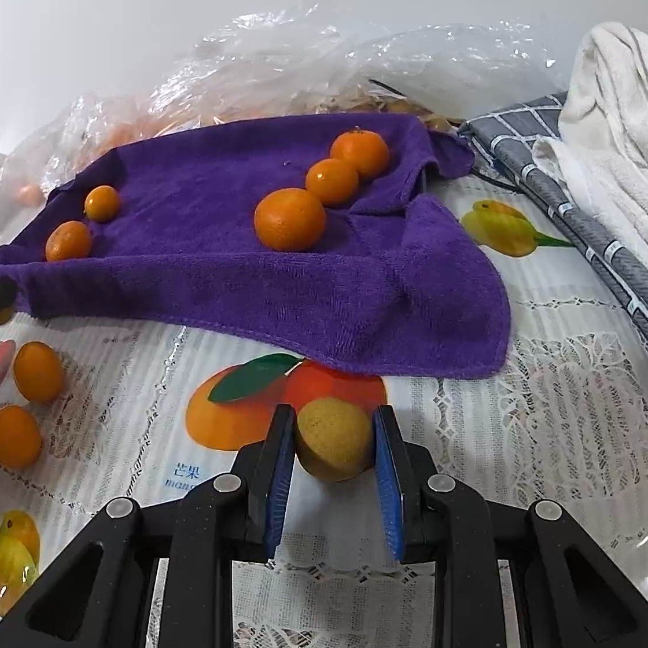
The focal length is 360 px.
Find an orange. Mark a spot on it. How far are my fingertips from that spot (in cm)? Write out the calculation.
Where the fingertips would meet: at (336, 423), depth ~ 12.9 cm
Orange: at (290, 219), depth ~ 17.7 cm
Forward = object depth - fingertip depth = 17.7 - 12.9 = 4.8 cm
Right of the fingertips ~ -2.4 cm
Down from the fingertips ~ -9.1 cm
Distance = sqrt(forward**2 + right**2 + down**2) = sqrt(4.8**2 + (-2.4)**2 + (-9.1)**2) = 10.6 cm
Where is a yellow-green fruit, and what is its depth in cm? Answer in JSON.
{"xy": [334, 444], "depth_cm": 9.8}
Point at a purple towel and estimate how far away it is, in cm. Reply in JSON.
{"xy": [396, 293], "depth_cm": 13.1}
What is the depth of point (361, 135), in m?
0.224
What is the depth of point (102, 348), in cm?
16.8
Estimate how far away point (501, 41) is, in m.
0.194
